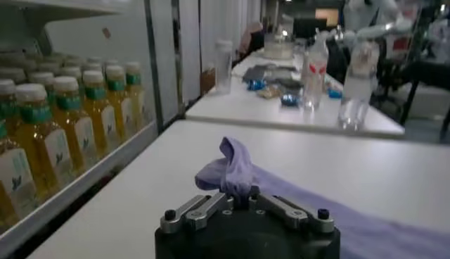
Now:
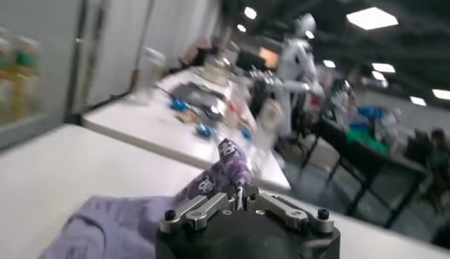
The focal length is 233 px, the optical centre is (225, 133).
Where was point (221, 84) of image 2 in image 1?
[286, 58]
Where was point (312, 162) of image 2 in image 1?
[413, 116]
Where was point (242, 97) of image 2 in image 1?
[321, 56]
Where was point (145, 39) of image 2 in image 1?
[201, 41]
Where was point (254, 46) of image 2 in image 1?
[308, 10]
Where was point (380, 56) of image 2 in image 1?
out of view
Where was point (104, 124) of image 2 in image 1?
[203, 115]
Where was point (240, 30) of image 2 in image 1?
[287, 1]
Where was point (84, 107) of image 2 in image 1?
[181, 106]
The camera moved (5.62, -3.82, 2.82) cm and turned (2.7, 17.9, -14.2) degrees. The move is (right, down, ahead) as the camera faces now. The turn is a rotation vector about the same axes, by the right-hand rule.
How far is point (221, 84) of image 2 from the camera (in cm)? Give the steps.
In image 1: (286, 58)
Lens distortion: small
Without the rotation = (286, 58) rotated by (-2.7, -17.9, 14.2) degrees = (226, 80)
Shift in x = 226 − 221 = 5 px, too small to triangulate
Estimated depth ≈ 217.5 cm
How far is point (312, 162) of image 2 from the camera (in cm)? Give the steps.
In image 1: (413, 116)
Lens distortion: small
Without the rotation = (413, 116) rotated by (-2.7, -17.9, 14.2) degrees = (313, 160)
Shift in y = 160 − 162 = -2 px, too small to triangulate
Estimated depth ≈ 363.1 cm
